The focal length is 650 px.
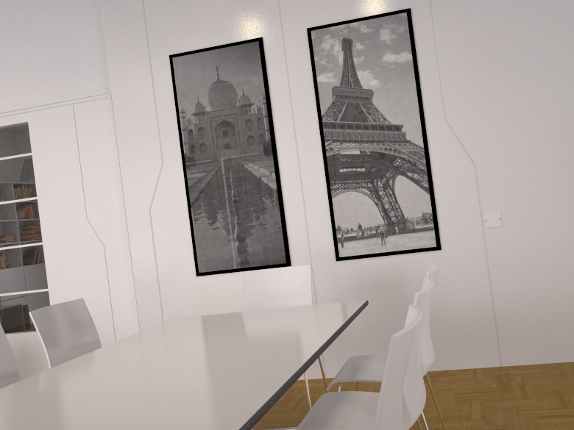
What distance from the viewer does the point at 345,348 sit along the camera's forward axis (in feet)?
16.1

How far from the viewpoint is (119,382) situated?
238cm

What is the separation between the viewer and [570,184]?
4.46 m

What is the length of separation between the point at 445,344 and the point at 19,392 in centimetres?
314

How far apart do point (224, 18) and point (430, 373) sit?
10.3 feet

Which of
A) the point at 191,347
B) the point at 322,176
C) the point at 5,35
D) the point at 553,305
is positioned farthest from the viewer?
the point at 5,35

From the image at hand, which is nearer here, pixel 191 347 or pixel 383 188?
pixel 191 347

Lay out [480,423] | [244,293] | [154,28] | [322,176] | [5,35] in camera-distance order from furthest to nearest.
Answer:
[5,35] → [154,28] → [322,176] → [244,293] → [480,423]

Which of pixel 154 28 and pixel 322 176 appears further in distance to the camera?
pixel 154 28

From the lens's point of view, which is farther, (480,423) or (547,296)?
(547,296)

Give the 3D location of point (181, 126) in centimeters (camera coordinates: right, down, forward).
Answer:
(-84, -70, 522)

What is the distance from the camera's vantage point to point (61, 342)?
11.7 ft

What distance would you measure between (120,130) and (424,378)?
308 centimetres

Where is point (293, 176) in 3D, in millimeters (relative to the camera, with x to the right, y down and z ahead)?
(49, -293, 4995)

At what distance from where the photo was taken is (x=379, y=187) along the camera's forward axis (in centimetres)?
480

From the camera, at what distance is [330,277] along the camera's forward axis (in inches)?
194

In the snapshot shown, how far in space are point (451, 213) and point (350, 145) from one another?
35.1 inches

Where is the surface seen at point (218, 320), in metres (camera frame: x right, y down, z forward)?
(-0.38, 0.59, 3.68)

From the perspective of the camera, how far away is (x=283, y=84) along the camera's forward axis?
5.00 metres

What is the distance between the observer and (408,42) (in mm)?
4715

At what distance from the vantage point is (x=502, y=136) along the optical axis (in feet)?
15.0

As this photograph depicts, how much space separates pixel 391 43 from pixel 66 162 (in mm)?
2948

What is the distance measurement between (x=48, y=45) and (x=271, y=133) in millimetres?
2239
